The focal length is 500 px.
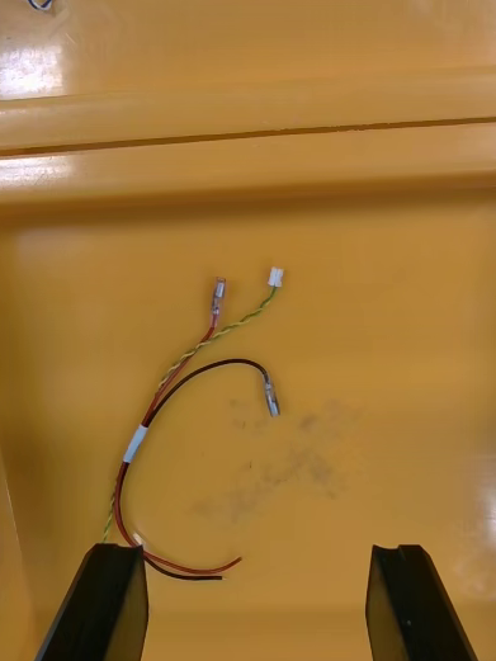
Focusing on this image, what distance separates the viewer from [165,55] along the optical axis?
0.209 m

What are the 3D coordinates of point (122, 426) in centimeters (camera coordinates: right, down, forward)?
(-6.4, 4.9, 25.8)

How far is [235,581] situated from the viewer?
0.279 meters

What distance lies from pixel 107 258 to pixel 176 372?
0.064m

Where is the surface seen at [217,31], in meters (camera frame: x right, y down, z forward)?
(-0.013, -0.126, 0.206)

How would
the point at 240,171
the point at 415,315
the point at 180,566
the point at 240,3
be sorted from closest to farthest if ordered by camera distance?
the point at 240,171 < the point at 240,3 < the point at 415,315 < the point at 180,566

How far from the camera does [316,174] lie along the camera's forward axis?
15.9 centimetres

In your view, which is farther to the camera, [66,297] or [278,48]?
[66,297]

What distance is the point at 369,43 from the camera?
0.205 metres

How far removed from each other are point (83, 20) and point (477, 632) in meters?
0.369

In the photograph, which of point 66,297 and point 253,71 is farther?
point 66,297

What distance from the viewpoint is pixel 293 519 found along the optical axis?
267mm

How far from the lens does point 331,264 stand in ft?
0.755

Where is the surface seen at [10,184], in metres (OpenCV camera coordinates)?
(-0.078, -0.048, 0.164)

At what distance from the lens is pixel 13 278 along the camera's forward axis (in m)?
0.240

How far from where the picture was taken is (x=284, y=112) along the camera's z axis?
6.05 inches

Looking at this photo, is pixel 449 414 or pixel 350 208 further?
pixel 449 414

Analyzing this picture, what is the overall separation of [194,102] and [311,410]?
15.4 centimetres

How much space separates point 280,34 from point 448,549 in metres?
0.267

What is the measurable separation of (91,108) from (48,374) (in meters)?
0.142

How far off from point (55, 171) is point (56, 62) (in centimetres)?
8.3

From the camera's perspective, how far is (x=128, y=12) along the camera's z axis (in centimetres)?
20.5

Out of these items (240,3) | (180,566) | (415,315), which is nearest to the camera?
(240,3)
